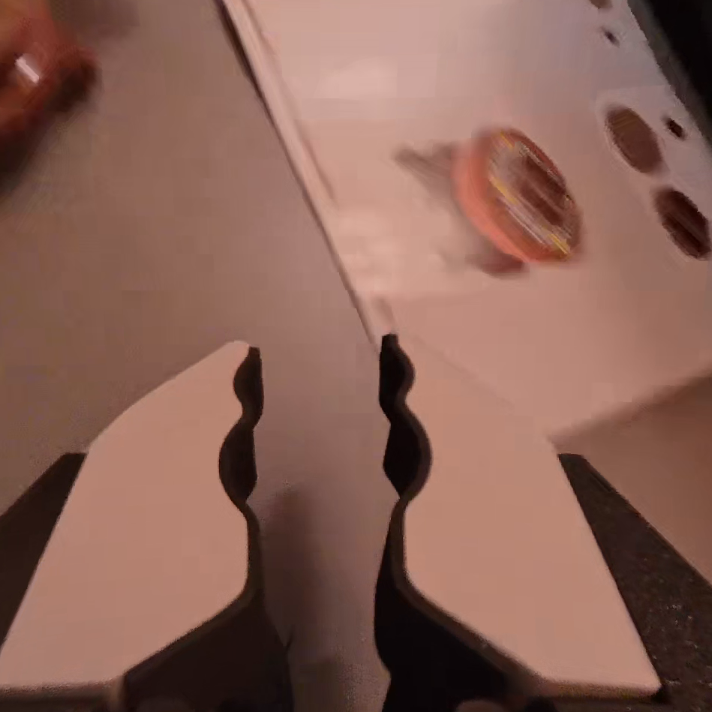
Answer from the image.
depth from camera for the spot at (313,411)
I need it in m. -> I'd say 0.177 metres.
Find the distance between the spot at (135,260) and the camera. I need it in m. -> I'd estimate 0.179 metres.
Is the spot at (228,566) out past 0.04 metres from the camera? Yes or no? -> Yes.
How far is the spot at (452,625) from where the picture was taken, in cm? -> I'd estimate 6.6 centimetres.
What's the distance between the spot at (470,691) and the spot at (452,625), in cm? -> I get 0.7 centimetres.
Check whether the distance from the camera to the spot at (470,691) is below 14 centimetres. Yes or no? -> Yes.
